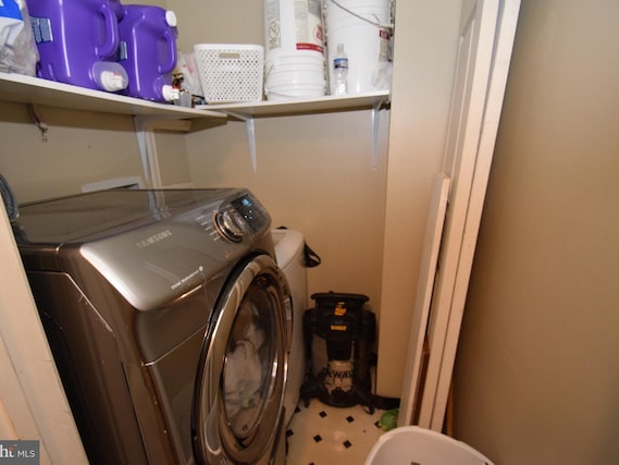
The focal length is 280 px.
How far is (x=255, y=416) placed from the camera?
0.97 m

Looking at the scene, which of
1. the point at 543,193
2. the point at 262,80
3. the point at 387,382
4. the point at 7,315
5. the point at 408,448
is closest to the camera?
the point at 7,315

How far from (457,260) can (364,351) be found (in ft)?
3.43

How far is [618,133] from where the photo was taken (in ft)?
1.61

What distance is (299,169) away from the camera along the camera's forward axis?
1825 mm

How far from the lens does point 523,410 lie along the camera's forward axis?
0.76 meters

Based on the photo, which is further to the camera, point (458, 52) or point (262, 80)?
point (262, 80)

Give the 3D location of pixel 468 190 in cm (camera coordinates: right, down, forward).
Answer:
(48, -13, 86)

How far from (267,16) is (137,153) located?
953mm

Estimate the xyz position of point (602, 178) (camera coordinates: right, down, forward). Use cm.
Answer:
(54, -10, 52)

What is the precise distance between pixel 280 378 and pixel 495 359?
30.0 inches

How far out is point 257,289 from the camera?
35.8 inches

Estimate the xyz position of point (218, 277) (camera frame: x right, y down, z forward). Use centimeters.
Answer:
(-21, 10, 65)

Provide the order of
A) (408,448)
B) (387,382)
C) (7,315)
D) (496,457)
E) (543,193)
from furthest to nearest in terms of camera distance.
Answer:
(387,382) > (408,448) > (496,457) > (543,193) > (7,315)

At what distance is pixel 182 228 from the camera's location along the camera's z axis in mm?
627

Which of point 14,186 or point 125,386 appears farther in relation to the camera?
point 14,186

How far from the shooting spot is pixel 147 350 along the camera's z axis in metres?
0.51

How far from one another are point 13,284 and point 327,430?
1.68 m

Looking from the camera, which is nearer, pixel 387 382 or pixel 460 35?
pixel 460 35

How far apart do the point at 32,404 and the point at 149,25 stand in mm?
1251

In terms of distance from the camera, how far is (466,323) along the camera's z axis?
51.9 inches

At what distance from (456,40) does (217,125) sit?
140 cm

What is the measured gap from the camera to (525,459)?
74 cm
